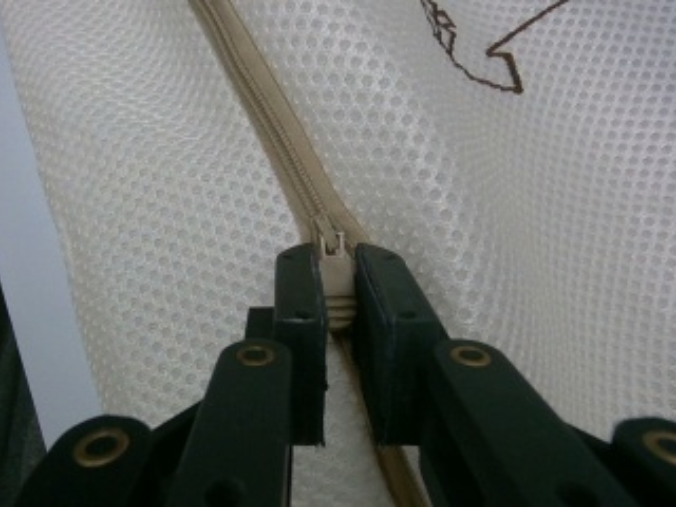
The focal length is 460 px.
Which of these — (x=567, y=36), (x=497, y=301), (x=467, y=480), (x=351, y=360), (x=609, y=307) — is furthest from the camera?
(x=567, y=36)

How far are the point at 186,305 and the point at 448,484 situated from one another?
62mm

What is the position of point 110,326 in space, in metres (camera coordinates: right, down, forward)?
(-0.054, 0.017, 0.103)

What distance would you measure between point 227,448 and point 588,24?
0.187 m

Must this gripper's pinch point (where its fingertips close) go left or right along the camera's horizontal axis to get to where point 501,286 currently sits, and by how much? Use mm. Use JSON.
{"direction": "right", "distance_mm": 43}

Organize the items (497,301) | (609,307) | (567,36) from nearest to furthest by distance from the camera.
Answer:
(497,301) → (609,307) → (567,36)

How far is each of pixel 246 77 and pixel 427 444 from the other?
0.286 ft

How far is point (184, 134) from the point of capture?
115 millimetres

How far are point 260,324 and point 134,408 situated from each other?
0.138 feet

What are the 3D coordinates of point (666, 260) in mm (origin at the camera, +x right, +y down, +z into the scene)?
(94, 2, 141)

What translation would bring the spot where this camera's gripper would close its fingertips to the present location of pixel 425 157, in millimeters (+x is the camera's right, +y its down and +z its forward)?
(23, -30, 4)

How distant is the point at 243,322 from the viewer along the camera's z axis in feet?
0.316

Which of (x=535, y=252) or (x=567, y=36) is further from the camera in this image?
(x=567, y=36)

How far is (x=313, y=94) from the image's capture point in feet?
0.333

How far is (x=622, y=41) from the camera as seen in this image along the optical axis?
17.0 centimetres

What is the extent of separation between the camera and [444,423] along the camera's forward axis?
6.7 centimetres

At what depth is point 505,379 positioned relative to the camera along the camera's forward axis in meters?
0.064

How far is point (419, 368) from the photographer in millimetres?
74

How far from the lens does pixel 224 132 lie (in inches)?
4.40

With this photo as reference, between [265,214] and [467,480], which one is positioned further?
[265,214]

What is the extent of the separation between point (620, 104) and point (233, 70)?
12.6 cm

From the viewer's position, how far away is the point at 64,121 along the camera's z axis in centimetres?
12.1

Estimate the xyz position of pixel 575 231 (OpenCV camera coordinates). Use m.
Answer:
(0.072, -0.007, 0.148)

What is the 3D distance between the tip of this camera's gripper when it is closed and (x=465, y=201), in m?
0.040

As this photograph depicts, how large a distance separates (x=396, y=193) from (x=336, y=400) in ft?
0.151

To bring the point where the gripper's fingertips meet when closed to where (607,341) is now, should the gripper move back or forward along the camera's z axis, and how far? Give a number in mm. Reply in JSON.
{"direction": "forward", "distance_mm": 25}

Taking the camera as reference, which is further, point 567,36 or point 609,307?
point 567,36
